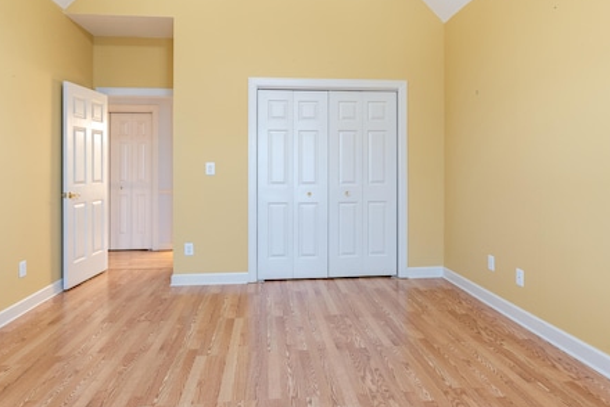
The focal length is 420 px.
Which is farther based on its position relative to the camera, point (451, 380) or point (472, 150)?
point (472, 150)

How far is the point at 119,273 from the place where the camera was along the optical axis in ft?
15.4

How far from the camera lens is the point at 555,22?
2609mm

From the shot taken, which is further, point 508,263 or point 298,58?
point 298,58

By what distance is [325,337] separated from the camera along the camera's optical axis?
2849mm

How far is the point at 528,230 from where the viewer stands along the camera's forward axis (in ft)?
9.69

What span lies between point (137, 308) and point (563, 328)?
312cm

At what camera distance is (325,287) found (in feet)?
13.3

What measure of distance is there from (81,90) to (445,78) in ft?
11.9

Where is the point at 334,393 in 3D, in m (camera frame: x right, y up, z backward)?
(0.15, -0.95, -2.12)

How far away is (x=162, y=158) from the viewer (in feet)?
20.1

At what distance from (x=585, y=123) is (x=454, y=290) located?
203 centimetres

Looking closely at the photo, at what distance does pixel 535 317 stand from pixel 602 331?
0.57 m

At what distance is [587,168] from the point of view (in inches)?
94.1

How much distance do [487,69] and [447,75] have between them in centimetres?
76

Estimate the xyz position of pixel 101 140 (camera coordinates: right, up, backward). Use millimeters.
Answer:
(-2170, 682, -4478)

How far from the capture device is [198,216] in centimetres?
410

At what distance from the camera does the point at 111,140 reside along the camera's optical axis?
6.13 meters

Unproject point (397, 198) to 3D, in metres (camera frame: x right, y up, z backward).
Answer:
(0.97, 0.06, -4.32)

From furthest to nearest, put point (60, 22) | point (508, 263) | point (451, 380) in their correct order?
point (60, 22) → point (508, 263) → point (451, 380)

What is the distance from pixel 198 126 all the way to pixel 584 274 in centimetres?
333

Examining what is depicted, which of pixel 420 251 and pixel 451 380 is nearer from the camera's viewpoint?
pixel 451 380

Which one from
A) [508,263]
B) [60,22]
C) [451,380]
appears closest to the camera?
[451,380]
